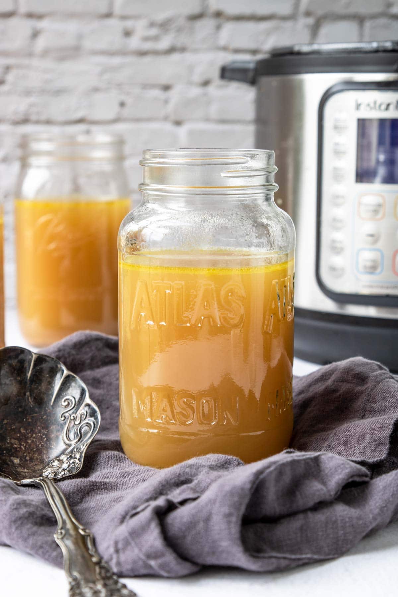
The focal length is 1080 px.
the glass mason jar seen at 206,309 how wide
Somewhere near 9.0 cm.
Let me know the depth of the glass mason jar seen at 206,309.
Its depth is about 55.9 cm.
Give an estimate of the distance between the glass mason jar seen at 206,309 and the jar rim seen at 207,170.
That's roughly 7.2 cm.
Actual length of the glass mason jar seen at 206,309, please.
Probably 16.1 cm.
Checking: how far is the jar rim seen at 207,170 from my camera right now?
Somewhere near 56.2 cm.
